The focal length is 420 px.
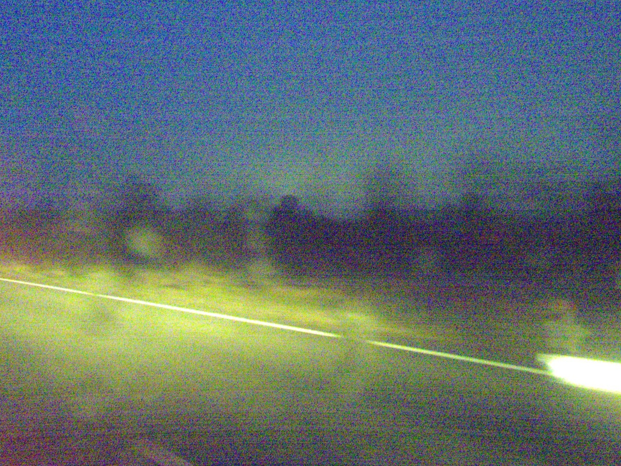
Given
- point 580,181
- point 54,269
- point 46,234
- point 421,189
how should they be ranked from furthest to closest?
point 46,234 > point 54,269 > point 421,189 > point 580,181

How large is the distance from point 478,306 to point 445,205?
4.78 meters

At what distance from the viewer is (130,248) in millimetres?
19244

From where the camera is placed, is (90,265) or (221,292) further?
(90,265)

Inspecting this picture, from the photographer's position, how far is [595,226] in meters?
11.6

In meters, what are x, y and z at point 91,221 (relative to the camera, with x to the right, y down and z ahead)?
(-12.08, -0.60, 22.60)

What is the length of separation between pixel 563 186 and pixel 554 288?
9.94 ft

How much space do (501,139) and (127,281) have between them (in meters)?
13.1

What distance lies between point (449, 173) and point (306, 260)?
16.3 feet

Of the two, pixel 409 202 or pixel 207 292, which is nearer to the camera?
pixel 207 292

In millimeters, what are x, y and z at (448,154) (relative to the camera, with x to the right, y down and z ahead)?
(4122, -2285, 13068)

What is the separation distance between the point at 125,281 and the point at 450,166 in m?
12.2

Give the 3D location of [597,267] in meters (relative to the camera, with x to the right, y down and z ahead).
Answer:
(5.80, 0.68, 8.98)

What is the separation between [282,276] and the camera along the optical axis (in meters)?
12.8

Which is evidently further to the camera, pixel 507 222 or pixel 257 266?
pixel 257 266

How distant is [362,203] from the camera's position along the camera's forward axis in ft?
45.7

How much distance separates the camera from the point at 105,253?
19.6 meters

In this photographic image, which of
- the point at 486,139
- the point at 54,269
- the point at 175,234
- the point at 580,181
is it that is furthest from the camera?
the point at 54,269

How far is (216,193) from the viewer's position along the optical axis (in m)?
18.4

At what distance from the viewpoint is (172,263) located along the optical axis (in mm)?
16421

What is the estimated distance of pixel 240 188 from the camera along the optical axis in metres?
15.4

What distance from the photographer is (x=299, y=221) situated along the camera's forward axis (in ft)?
51.3

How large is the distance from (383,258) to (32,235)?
22.7 meters
